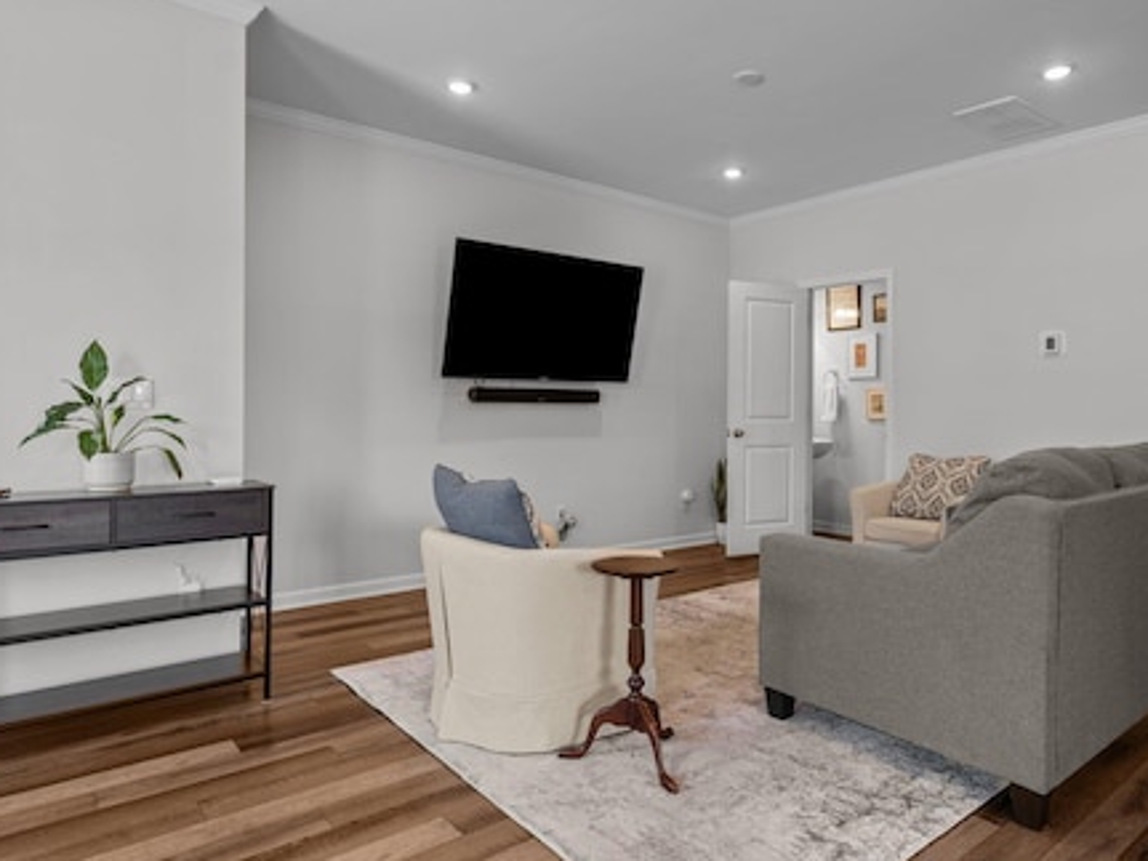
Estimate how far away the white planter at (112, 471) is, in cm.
276.4
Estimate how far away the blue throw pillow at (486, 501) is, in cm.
267.2
